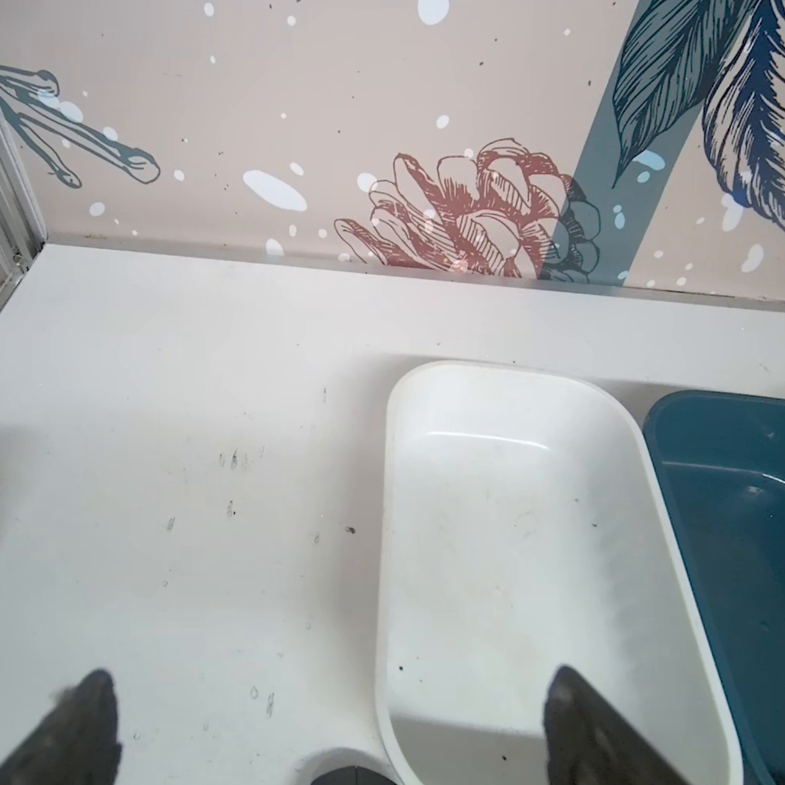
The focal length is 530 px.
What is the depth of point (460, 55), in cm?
42.9
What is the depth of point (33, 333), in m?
0.457
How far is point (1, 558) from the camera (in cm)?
33.7
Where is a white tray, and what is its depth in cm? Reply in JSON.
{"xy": [531, 577], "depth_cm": 33.9}
